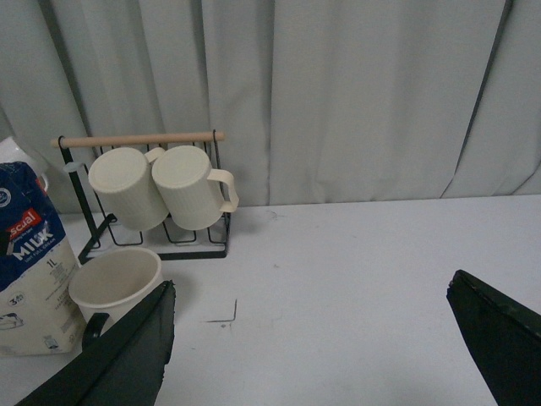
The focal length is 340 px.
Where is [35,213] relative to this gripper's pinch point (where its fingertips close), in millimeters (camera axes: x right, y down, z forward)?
(-222, -17, 203)

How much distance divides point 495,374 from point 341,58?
47.0 cm

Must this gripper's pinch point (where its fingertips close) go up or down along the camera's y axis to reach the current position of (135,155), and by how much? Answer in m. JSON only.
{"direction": "up", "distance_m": 0.090}

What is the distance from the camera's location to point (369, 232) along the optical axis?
1.839 feet

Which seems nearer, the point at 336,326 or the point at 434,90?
the point at 336,326

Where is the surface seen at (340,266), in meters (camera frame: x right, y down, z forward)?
(0.101, 0.087, 0.490)

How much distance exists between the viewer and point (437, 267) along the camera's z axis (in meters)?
0.483

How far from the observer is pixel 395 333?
0.388 m

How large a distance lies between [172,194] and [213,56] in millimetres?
200

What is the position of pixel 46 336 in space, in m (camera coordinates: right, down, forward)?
(-0.229, 0.132, 0.340)

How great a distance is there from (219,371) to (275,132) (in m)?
0.350

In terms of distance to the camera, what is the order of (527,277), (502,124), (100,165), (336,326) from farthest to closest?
(502,124) → (527,277) → (100,165) → (336,326)

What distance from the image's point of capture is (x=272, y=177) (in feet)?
1.946

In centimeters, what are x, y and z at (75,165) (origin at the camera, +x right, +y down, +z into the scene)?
(-25.6, -5.5, 43.9)

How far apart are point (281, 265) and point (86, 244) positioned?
0.308 metres

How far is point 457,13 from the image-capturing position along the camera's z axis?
44.2 cm

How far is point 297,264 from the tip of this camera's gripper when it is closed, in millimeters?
403

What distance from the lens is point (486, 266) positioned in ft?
1.581

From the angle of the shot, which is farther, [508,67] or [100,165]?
[508,67]

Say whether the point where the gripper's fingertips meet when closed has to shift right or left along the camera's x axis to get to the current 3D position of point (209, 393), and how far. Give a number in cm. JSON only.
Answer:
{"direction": "left", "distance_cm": 7.0}

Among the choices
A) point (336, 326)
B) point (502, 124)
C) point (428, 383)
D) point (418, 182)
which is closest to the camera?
point (428, 383)

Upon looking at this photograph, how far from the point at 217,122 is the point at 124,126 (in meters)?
0.148

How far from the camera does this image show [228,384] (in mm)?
342

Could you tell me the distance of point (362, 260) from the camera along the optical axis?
0.501m

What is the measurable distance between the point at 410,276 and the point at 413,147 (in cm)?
22.0

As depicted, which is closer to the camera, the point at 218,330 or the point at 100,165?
the point at 218,330

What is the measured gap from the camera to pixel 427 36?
0.461 m
